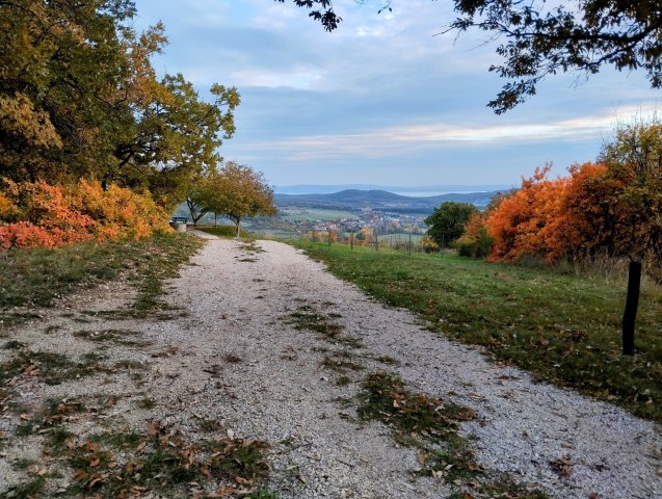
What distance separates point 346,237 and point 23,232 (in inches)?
1215

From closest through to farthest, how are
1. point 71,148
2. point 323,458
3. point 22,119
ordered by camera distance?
point 323,458, point 22,119, point 71,148

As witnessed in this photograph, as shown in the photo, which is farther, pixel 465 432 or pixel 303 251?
pixel 303 251

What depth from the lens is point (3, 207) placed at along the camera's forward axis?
10727mm

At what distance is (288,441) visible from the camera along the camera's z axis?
3.75 meters

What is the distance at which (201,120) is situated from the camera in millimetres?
18047

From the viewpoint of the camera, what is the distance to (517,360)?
6062 mm

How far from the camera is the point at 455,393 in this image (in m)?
4.96

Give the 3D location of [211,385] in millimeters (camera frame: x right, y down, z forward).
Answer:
(-1343, 1524, 4777)

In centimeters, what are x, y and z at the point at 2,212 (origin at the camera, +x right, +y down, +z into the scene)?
(-833, -94, 1079)

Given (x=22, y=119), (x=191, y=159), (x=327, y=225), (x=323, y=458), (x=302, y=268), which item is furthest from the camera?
(x=327, y=225)

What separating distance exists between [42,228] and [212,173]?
9.27m

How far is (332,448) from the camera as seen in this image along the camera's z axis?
3.69 m

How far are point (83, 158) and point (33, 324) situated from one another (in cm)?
723

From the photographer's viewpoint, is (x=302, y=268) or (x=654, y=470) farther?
(x=302, y=268)

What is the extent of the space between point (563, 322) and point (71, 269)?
9.59 m

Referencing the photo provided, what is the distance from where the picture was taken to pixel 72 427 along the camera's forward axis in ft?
12.1

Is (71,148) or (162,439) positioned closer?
(162,439)

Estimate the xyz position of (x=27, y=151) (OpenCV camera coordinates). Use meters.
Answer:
(-8.74, -2.83, 12.25)

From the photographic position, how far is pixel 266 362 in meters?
5.59

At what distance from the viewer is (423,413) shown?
14.5 feet

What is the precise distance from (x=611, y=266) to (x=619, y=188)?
278 cm

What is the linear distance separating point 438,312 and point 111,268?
7.34 meters
